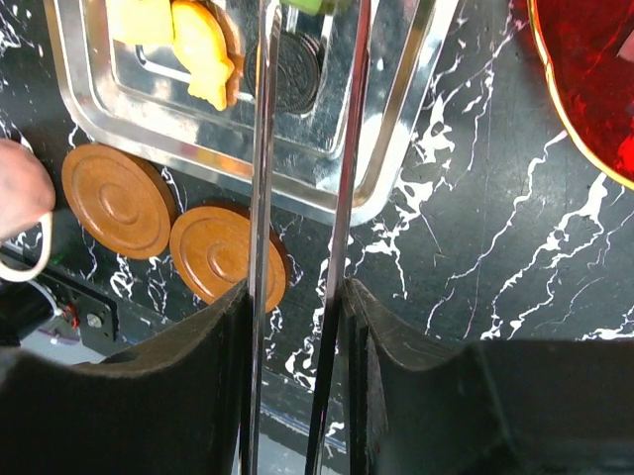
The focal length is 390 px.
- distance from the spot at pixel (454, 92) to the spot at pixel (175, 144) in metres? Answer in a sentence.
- A straight line from the spot at pixel (454, 92) to the spot at pixel (175, 144) would be 0.197 m long.
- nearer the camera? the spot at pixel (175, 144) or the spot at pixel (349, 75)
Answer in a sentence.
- Between the spot at pixel (349, 75) and the spot at pixel (175, 144), the nearer to the camera turns out to be the spot at pixel (349, 75).
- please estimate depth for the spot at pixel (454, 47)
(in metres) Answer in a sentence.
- From the look of it, the spot at pixel (454, 47) is 0.206 m from the camera.
